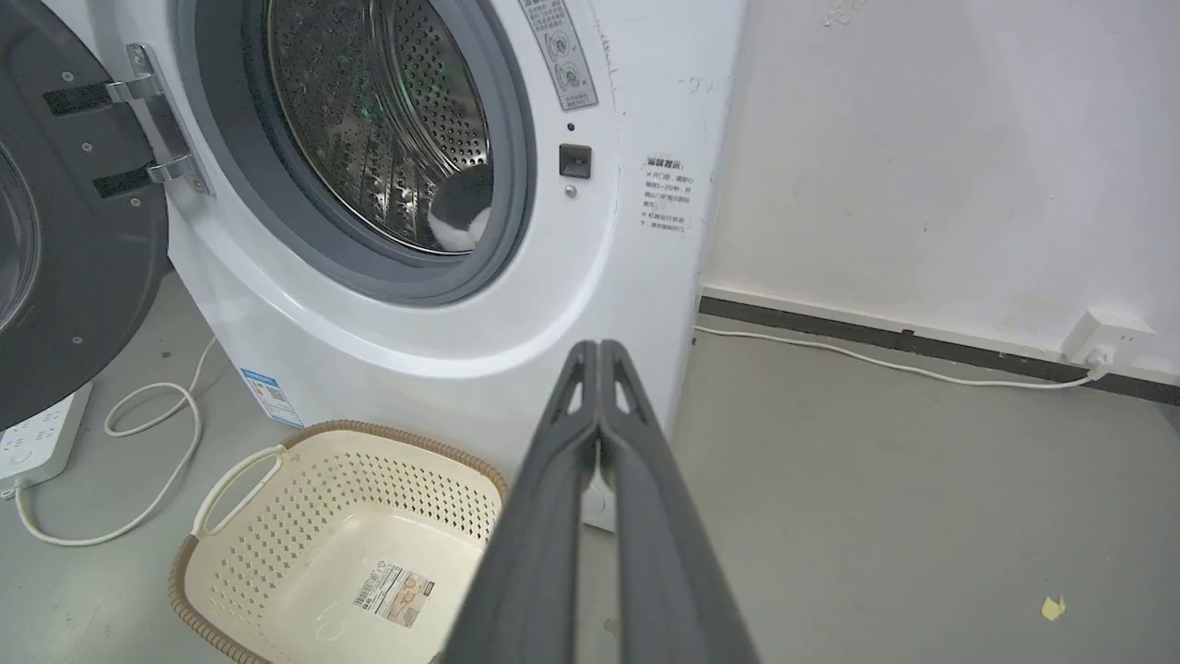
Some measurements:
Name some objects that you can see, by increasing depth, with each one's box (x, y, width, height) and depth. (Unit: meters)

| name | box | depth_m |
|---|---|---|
| beige plastic laundry basket | [170, 421, 337, 243] | 0.581 |
| gray and white cloth | [428, 164, 65, 88] | 0.584 |
| white washing machine | [0, 0, 745, 476] | 0.592 |

